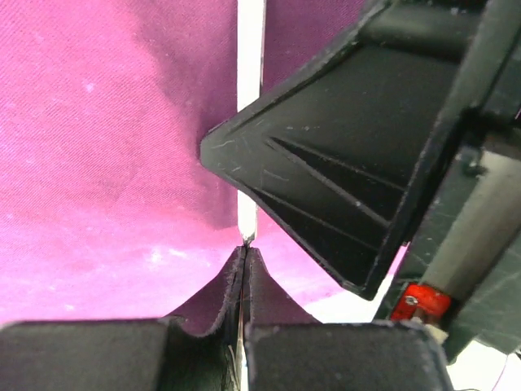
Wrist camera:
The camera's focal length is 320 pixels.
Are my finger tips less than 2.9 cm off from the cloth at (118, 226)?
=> Nope.
